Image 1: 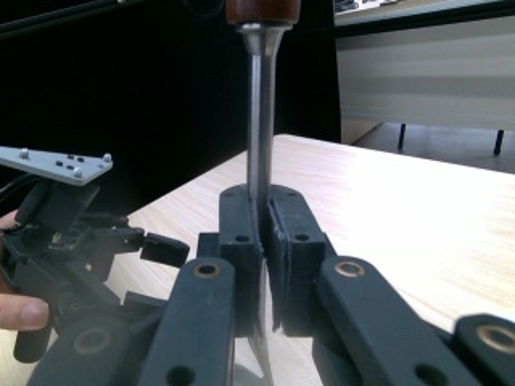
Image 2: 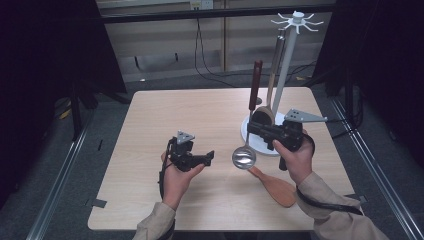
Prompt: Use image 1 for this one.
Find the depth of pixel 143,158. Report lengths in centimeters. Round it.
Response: 138 centimeters

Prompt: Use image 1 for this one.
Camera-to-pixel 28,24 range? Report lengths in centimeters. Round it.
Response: 100 centimeters

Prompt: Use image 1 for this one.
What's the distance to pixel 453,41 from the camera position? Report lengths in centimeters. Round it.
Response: 136 centimeters

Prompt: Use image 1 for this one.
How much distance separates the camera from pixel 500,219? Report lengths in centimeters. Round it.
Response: 37 centimeters

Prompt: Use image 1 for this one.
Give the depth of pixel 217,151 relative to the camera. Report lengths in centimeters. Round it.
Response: 162 centimeters

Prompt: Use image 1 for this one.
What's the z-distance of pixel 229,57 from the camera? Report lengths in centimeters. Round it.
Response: 155 centimeters

